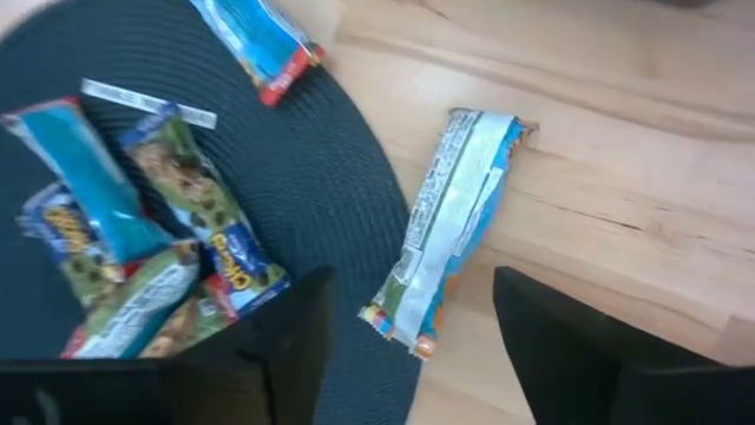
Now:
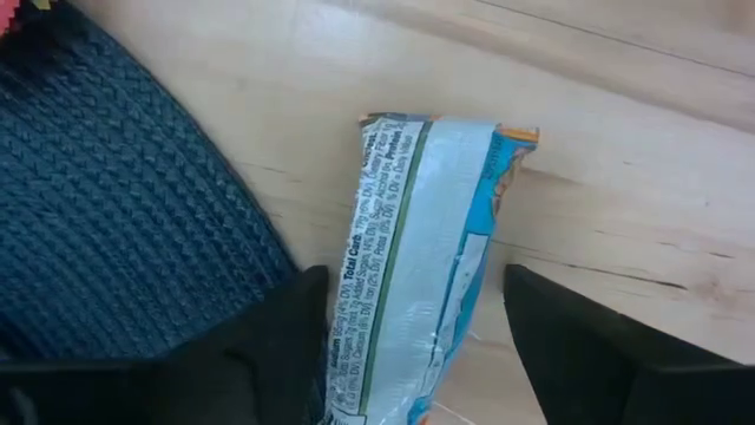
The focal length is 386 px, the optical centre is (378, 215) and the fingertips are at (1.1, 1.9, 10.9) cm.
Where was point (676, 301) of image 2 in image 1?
[635, 238]
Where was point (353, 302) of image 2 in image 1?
[429, 191]
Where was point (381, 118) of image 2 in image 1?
[458, 110]
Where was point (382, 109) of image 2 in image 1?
[458, 110]
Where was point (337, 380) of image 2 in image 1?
[412, 230]
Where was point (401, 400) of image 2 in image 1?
[443, 250]
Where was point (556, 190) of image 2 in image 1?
[552, 162]
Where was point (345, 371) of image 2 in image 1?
[418, 226]
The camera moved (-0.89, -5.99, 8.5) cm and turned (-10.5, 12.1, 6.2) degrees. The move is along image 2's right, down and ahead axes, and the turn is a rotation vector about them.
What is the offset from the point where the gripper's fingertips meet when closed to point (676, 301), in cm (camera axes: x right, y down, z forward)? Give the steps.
In image 1: (635, 238)
Lens distortion: small
Without the rotation = (635, 238) rotated by (10.5, -12.1, -6.2) degrees = (530, 147)
Parallax in y = 147 − 301 = -154 px
Pixels from centre = 147 − 215 = -68 px
Depth = (focal length × move down − pixels from centre × move ahead) ÷ parallax = (386 × (-5.99) − (-68) × 8.5) ÷ (-154) = (-2312.14 − (-578)) ÷ (-154) = -1734.14 ÷ (-154) = 11.3 cm
Right of the camera ≈ 8.9 cm
Down from the camera ≈ 2.5 cm
From the fingertips = (right, down, depth) − fingertips = (8.9, 2.5, 11.3) − (1.1, 1.9, 10.9) = (7.8, 0.6, 0.4) cm
Would the fingertips close on that exact spot? no
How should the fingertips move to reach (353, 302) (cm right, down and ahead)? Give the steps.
In image 1: (429, 191)
Lens distortion: small
Without the rotation = (429, 191) rotated by (10.5, -12.1, -6.2) degrees = (340, 117)
Parallax in y = 117 − 302 = -185 px
Pixels from centre = 117 − 215 = -98 px
Depth = (focal length × move down − pixels from centre × move ahead) ÷ parallax = (386 × (-5.99) − (-98) × 8.5) ÷ (-185) = (-2312.14 − (-833)) ÷ (-185) = -1479.14 ÷ (-185) = 8.0 cm
Right of the camera = (x − centre x) × depth ÷ focal length = (353 − 378) × 8.0 ÷ 386 = -0.5 cm
Down from the camera = (y − centre y) × depth ÷ focal length = (302 − 215) × 8.0 ÷ 386 = 1.8 cm
From the fingertips = (right, down, depth) − fingertips = (-0.5, 1.8, 8.0) − (1.1, 1.9, 10.9) = (-1.6, -0.1, -2.9) cm
Would the fingertips close on that exact spot? maybe
